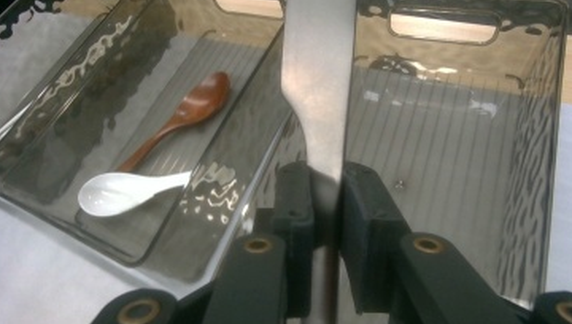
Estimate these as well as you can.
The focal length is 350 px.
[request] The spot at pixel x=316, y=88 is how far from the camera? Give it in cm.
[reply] Approximately 9.3 cm.
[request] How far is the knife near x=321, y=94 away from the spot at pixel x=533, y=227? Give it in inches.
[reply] Approximately 6.2 in.
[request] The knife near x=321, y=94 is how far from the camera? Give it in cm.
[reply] Approximately 9.3 cm.
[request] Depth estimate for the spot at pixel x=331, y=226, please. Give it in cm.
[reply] Approximately 9.2 cm.
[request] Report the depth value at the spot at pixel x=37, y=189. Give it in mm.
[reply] Approximately 316 mm.
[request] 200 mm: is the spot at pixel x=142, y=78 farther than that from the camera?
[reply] Yes.
